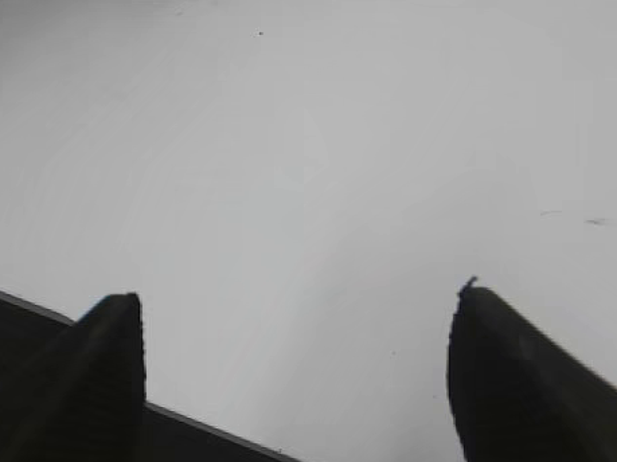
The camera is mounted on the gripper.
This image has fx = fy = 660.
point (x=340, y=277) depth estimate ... 0.30m.
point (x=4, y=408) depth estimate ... 0.08m.
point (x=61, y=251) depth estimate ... 0.31m.
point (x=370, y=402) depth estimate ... 0.28m.
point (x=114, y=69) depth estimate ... 0.36m.
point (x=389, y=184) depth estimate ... 0.33m.
